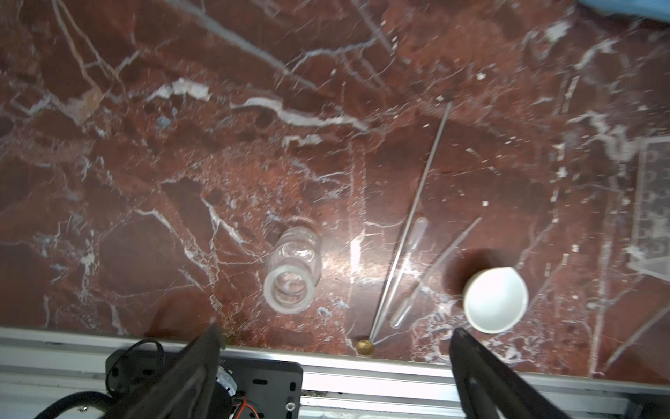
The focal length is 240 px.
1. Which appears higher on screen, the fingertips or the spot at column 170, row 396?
the fingertips
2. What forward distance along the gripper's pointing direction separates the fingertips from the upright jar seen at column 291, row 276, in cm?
6.9
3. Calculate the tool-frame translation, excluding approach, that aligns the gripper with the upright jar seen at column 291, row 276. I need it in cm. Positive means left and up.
[2.8, -2.8]
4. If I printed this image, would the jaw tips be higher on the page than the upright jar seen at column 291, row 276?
no
